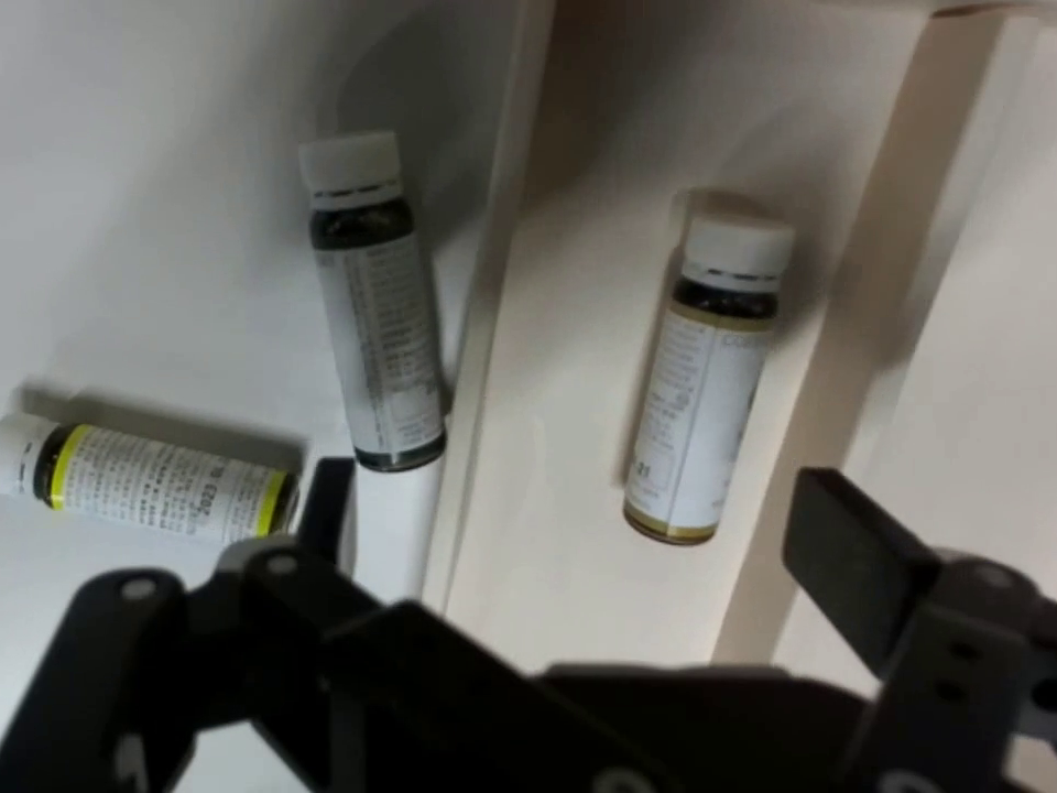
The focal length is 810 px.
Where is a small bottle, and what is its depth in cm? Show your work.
Pixel: (712, 345)
Opposite edges: (661, 540), (746, 216)
Size in the image = sqrt((746 - 661)^2 + (540 - 216)^2) = 335 px
Real size: about 7.9 cm
Distance from the camera = focal length * real size / size in the image = 810 * 7.9 / 335 = 19.1 cm
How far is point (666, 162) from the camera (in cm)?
18.5
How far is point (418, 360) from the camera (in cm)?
18.9
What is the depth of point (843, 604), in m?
0.139
